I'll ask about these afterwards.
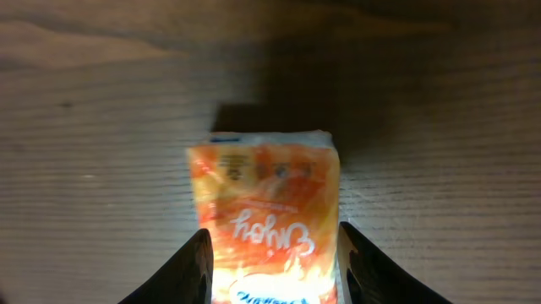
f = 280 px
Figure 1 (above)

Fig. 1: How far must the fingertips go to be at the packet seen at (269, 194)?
2.0 centimetres.
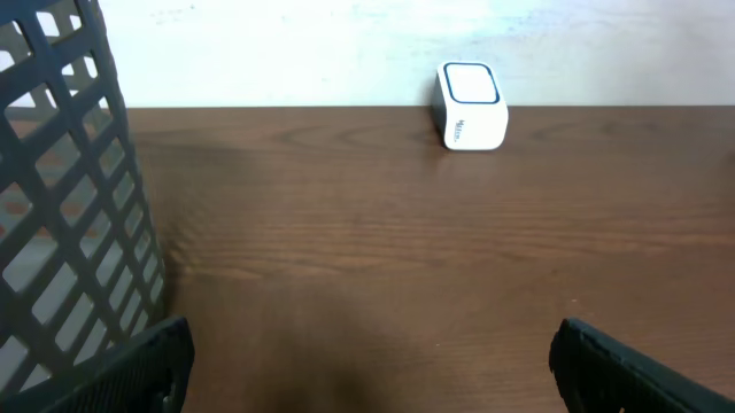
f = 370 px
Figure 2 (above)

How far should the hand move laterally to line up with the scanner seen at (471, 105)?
13.2 centimetres to the right.
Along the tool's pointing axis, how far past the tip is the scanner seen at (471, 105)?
42.7 centimetres.
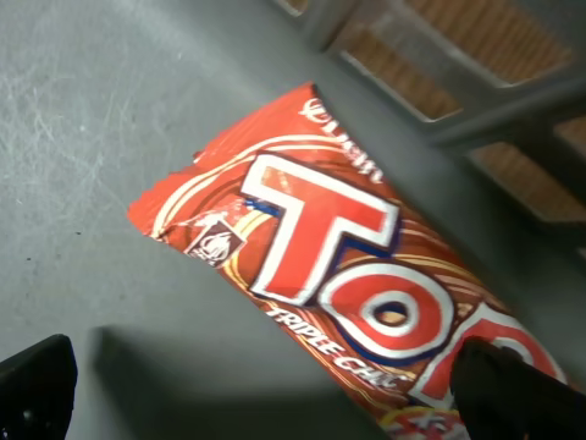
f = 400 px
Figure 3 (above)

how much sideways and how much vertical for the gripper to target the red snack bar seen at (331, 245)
1.7 centimetres to the right and 2.7 centimetres up.
